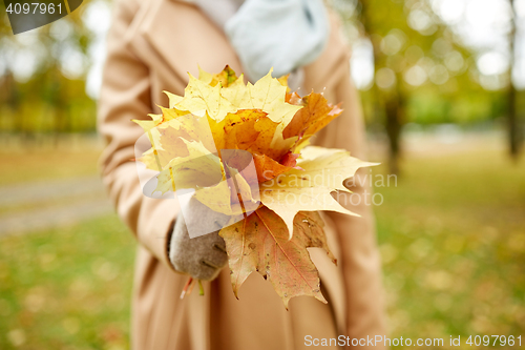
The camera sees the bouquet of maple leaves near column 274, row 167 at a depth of 0.429 m.
